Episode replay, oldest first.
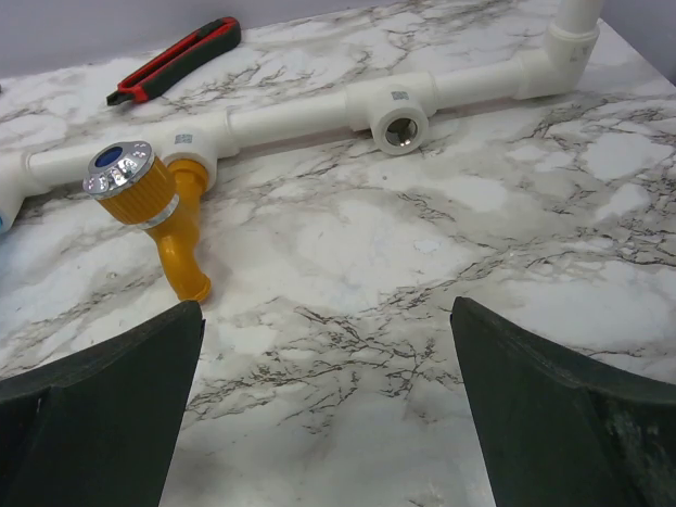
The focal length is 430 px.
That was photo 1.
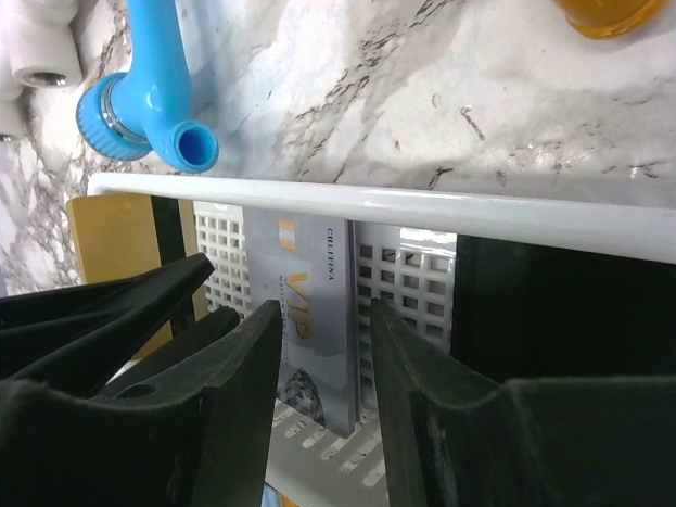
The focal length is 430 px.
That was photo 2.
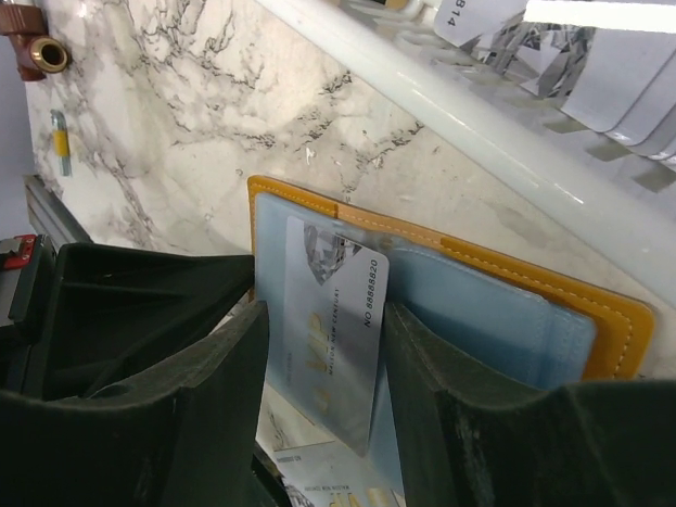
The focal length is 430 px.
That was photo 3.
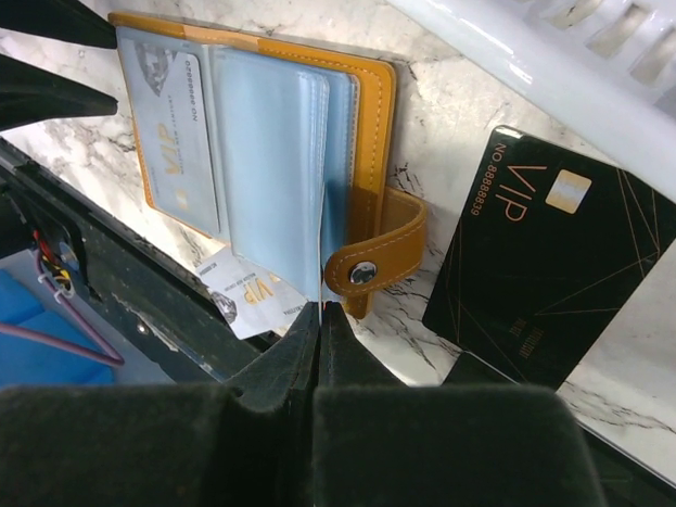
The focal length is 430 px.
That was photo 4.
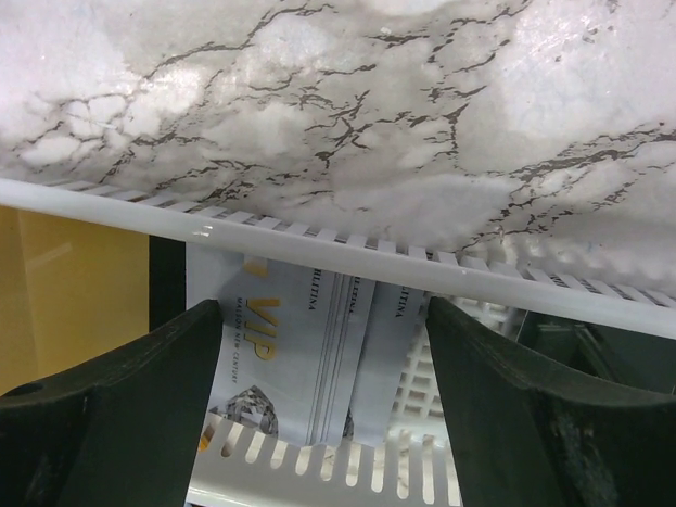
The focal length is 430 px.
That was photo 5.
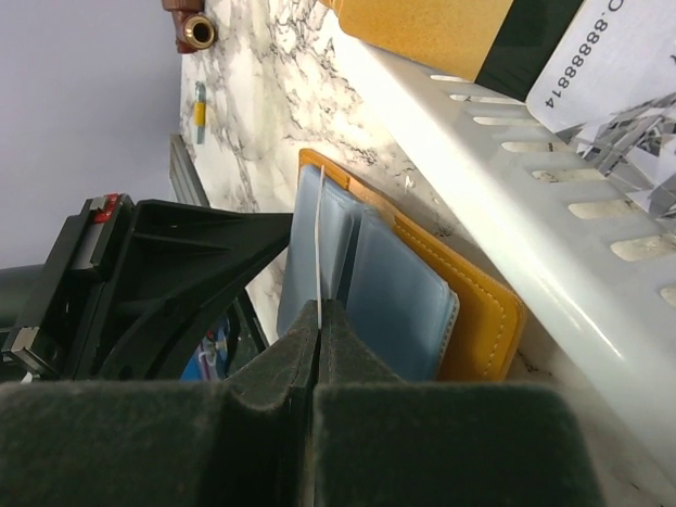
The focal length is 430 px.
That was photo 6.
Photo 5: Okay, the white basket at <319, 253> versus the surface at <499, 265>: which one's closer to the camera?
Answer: The white basket at <319, 253>
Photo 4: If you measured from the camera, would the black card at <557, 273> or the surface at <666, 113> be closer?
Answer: The surface at <666, 113>
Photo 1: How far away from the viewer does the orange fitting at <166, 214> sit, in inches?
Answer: 9 inches
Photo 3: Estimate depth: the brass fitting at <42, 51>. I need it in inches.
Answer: 13 inches
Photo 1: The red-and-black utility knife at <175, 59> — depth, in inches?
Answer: 16 inches
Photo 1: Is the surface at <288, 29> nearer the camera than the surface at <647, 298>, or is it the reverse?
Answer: The surface at <647, 298>
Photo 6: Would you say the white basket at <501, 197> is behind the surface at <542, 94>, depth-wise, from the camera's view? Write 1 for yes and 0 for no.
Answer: 0
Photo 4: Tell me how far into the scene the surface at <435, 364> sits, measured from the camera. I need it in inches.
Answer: 7 inches
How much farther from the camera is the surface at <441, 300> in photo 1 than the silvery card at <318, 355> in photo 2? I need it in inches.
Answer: 3 inches
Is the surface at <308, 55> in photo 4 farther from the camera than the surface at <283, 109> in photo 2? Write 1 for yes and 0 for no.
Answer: 0
